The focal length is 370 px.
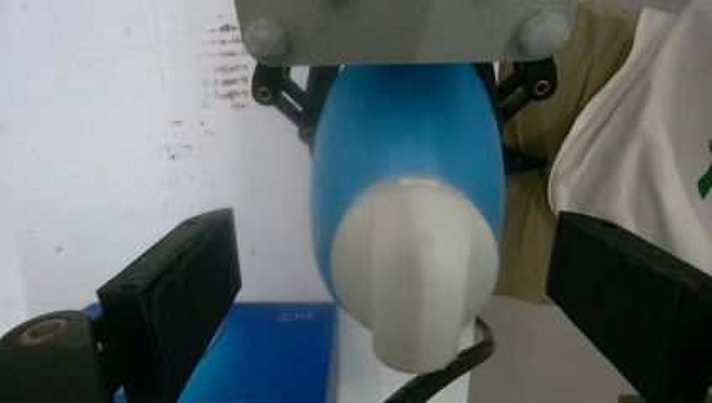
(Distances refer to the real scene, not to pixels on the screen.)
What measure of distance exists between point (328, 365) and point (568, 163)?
0.35 metres

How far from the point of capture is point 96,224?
349 millimetres

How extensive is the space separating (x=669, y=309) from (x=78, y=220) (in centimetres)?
43.1

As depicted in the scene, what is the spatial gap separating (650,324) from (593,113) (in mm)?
428

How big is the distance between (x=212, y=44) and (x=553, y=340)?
1.19 metres

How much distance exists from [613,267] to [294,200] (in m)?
0.29

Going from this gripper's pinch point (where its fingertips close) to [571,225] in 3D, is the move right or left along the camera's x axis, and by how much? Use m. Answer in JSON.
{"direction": "right", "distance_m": 0.041}

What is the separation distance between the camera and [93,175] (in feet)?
1.12

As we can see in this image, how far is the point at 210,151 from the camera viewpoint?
13.24 inches

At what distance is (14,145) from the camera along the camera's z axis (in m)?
0.34

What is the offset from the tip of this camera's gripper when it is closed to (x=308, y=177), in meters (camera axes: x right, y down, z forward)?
(-0.054, -0.031, 0.227)

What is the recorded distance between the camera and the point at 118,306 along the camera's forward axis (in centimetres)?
6.1

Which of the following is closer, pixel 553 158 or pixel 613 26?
pixel 613 26

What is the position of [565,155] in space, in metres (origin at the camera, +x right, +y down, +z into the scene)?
(0.247, -0.055, 0.430)

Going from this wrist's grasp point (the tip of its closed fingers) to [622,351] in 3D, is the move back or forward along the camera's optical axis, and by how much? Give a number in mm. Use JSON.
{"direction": "back", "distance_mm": 40}

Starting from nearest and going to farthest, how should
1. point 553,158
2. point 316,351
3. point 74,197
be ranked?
point 316,351 < point 74,197 < point 553,158

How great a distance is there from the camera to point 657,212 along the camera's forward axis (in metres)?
0.34

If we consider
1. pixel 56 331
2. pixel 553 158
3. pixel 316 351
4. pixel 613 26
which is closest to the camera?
pixel 56 331

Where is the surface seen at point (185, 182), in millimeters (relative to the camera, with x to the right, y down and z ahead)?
(-160, -19, 341)

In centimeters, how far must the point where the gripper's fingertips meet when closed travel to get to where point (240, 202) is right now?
26.0

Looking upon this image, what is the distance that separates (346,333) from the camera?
368mm

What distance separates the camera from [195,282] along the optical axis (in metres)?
0.08

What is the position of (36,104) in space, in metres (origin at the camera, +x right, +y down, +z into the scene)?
(-0.292, -0.088, 0.329)

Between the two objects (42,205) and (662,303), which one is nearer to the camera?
(662,303)

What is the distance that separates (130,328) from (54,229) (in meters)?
0.39

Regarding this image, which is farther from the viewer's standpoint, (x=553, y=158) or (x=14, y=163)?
(x=553, y=158)

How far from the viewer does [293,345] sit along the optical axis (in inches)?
11.39
